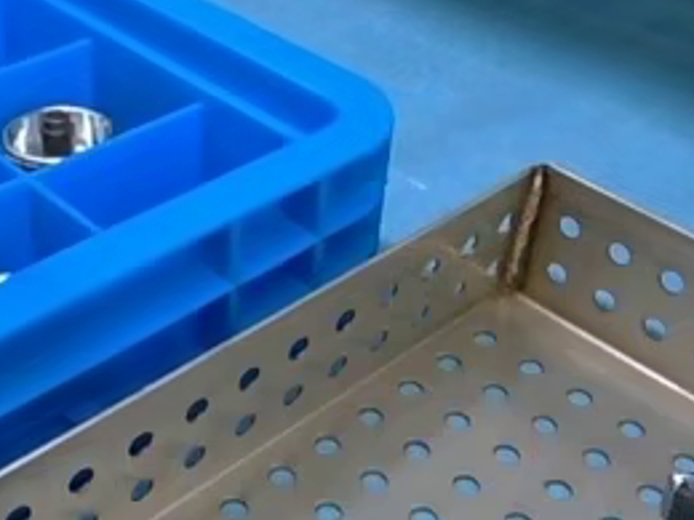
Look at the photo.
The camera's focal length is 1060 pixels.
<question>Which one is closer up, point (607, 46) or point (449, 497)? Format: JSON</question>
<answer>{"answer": "point (449, 497)"}</answer>
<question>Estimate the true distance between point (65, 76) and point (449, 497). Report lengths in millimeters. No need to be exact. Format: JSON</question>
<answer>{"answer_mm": 165}</answer>
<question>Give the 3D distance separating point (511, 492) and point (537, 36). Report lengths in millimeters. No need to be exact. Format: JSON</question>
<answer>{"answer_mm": 225}</answer>
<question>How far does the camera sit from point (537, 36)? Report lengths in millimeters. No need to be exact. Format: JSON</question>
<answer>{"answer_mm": 418}</answer>
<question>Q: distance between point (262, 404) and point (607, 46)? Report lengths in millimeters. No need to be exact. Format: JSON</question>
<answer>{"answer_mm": 239}</answer>
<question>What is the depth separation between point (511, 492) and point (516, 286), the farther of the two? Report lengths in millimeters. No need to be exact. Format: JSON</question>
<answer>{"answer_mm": 58}</answer>
